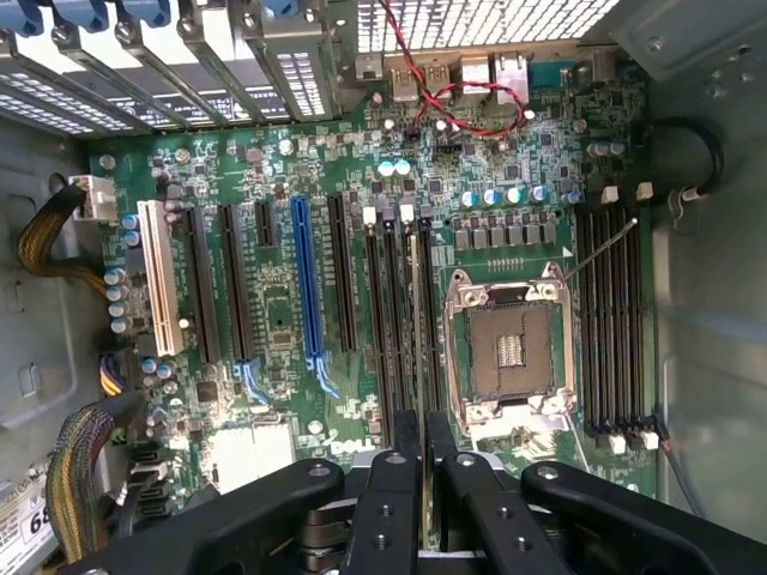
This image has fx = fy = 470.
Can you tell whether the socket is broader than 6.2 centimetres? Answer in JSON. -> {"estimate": false}
